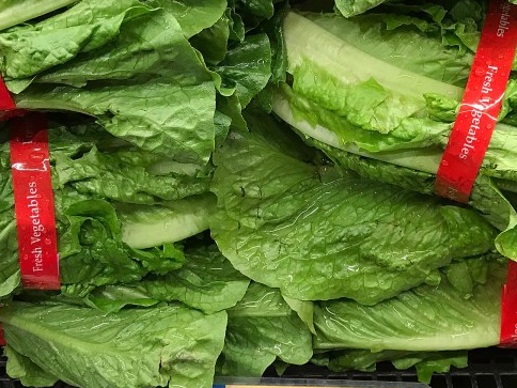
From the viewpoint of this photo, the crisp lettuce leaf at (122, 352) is 49.0 centimeters away.
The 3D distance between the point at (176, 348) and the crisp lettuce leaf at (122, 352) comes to 2.9 centimeters.
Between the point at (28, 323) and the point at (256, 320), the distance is 12.0 centimeters.
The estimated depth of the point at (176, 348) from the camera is 48.2 centimeters.
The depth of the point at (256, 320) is 52.3 centimeters.
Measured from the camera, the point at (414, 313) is 53.7 centimeters away.
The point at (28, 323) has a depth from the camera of 50.9 centimeters.
